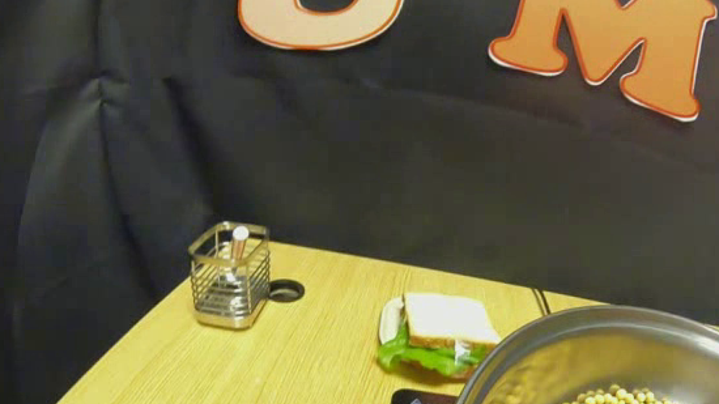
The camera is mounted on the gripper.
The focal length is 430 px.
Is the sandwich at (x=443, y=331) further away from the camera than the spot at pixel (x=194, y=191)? No.
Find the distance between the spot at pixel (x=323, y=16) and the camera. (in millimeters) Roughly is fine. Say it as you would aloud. Five hundred eighty millimetres.
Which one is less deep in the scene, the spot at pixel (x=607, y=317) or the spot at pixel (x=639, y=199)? The spot at pixel (x=607, y=317).
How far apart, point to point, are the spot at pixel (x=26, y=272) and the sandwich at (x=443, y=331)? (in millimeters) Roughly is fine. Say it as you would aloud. Six hundred forty-four millimetres.
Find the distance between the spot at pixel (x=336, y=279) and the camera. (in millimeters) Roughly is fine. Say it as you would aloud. Six hundred nine millimetres.
